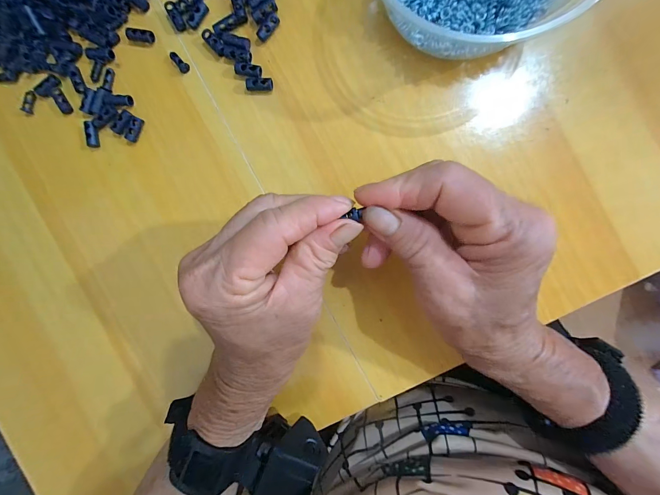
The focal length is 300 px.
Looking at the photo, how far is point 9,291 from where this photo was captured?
0.25 metres

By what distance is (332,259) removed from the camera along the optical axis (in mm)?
157

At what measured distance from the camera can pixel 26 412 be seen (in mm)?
253

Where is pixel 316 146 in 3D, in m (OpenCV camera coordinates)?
(-0.009, -0.073, 0.217)

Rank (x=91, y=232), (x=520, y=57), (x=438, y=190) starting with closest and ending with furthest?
(x=438, y=190), (x=520, y=57), (x=91, y=232)

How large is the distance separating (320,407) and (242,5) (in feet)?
0.97

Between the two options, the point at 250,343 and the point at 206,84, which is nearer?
the point at 250,343

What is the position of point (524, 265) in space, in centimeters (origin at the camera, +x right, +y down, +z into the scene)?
(8.2, 0.8, 12.8)

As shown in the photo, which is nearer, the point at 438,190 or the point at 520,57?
the point at 438,190

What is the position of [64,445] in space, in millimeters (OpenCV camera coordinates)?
(-221, 165, 252)

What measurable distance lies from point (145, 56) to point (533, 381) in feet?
1.08

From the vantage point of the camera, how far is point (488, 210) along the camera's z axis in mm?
127

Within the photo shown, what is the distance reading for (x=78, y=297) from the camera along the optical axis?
0.788ft

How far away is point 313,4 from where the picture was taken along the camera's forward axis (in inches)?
8.28

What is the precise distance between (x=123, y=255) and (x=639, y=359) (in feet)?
3.23

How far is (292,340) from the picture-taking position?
6.16 inches

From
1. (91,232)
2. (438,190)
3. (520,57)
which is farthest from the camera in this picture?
(91,232)

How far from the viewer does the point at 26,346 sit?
0.834ft

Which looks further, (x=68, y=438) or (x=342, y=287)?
(x=68, y=438)

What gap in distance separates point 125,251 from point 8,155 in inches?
4.85

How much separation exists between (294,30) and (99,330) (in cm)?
27.2

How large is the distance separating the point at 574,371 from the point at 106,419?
332mm

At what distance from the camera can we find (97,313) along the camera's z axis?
24.0 centimetres
